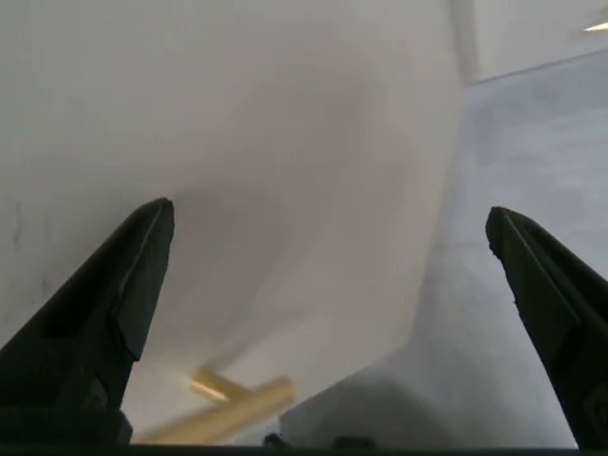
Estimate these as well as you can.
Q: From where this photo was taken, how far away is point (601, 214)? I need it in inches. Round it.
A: 24 inches, roughly.
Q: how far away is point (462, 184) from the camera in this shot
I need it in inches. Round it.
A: It's 28 inches away.
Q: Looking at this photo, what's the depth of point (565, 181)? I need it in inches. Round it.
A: Somewhere near 25 inches.
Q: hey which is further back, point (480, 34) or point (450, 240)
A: Point (450, 240), it's more distant.
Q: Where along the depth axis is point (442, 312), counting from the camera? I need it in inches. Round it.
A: 27 inches or so.
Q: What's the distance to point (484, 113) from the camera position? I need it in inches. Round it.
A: I'd say 28 inches.
